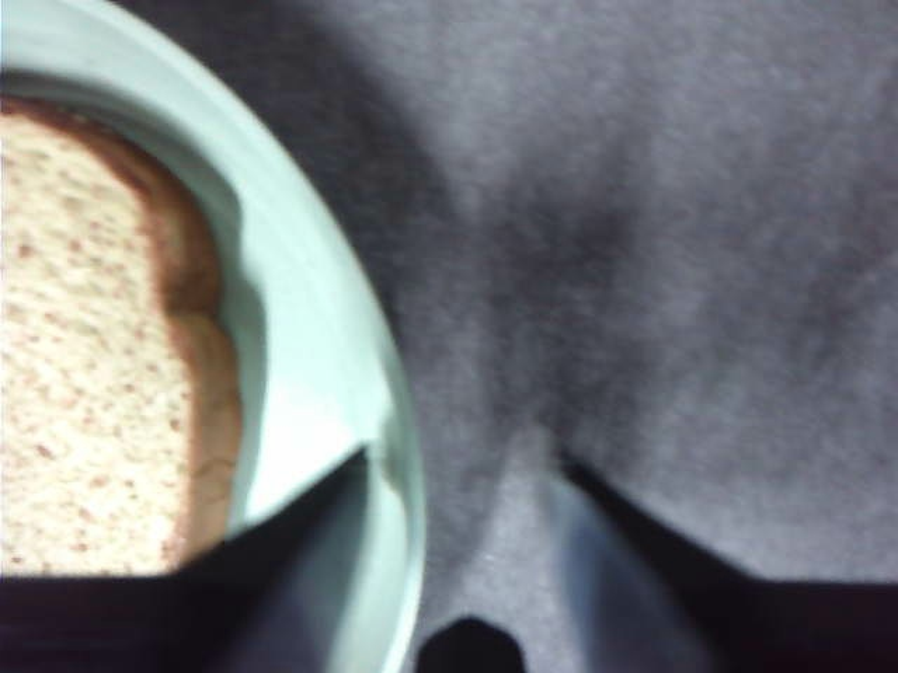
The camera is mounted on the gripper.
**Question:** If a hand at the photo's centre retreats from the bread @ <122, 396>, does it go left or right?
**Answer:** Right.

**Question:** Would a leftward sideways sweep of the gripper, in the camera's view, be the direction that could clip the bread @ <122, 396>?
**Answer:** Yes.

